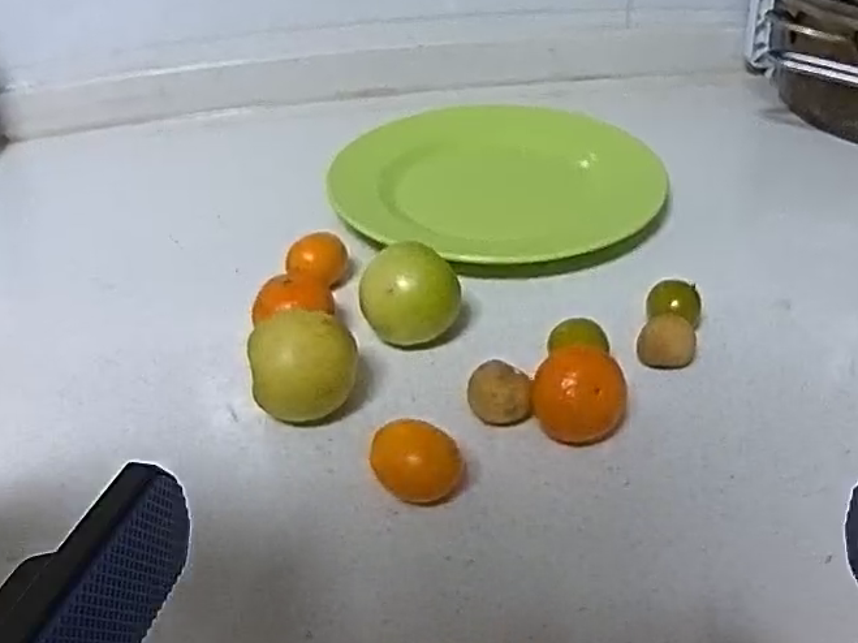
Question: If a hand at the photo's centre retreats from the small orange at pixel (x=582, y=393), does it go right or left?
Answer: Left.

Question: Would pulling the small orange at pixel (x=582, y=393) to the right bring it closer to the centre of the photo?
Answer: No.

